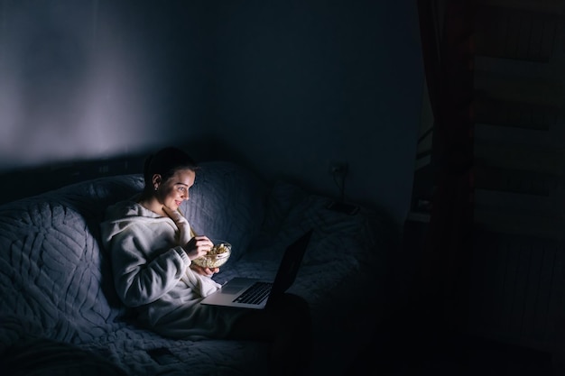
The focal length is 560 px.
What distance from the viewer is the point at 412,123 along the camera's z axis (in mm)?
3094

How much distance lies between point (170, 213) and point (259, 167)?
1337mm

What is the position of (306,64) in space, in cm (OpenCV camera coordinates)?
(14, -72, 328)

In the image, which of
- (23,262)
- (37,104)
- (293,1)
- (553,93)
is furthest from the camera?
(293,1)

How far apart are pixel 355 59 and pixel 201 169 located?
42.3 inches

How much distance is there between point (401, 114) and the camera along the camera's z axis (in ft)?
10.2

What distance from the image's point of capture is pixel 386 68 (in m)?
3.11

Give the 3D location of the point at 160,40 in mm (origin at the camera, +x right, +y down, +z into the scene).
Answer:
(-639, -774, 2928)

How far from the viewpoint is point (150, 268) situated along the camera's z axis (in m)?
1.94

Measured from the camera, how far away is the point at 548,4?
250cm

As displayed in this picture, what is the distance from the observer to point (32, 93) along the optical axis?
2174 mm

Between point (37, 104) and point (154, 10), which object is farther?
point (154, 10)

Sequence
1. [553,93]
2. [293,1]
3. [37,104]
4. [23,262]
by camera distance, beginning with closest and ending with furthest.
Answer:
1. [23,262]
2. [37,104]
3. [553,93]
4. [293,1]

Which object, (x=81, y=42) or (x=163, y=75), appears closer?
(x=81, y=42)

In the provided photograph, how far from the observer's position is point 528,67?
9.30 ft

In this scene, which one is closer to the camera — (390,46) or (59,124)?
(59,124)

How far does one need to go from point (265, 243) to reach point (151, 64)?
1126mm

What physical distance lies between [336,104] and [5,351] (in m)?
2.27

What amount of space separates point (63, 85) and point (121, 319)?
1.00 m

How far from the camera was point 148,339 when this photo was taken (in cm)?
194

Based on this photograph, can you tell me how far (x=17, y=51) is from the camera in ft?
6.83

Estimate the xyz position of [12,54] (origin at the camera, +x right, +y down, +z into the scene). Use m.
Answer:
(-1.00, -0.49, 2.06)

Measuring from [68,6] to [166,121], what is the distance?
887 millimetres
